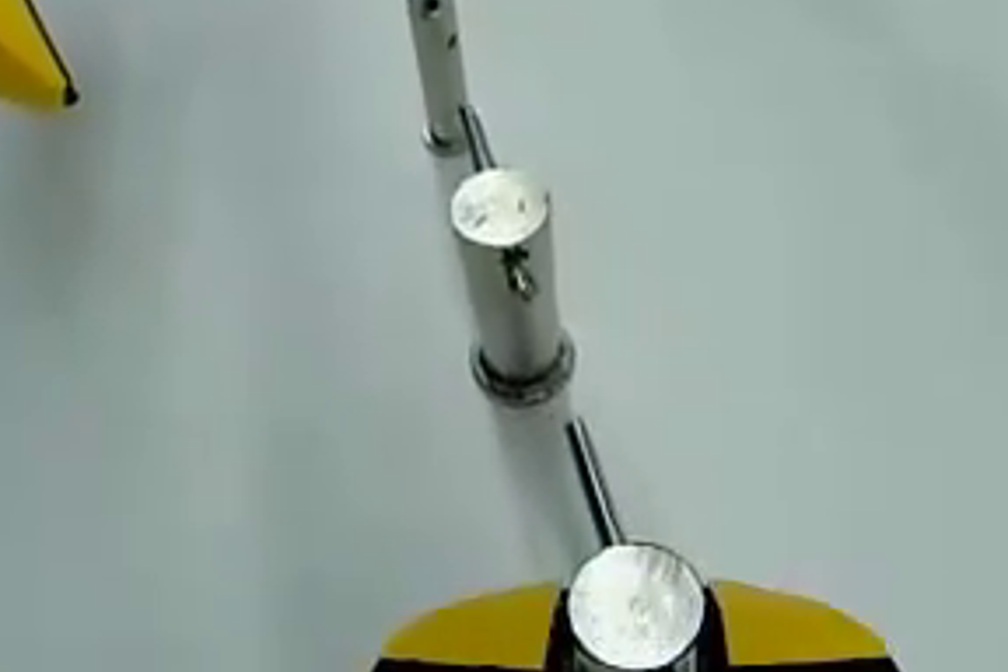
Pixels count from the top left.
<question>how wide would u say the metal pin at (498, 211) is
Round it.</question>
<answer>2 centimeters.</answer>
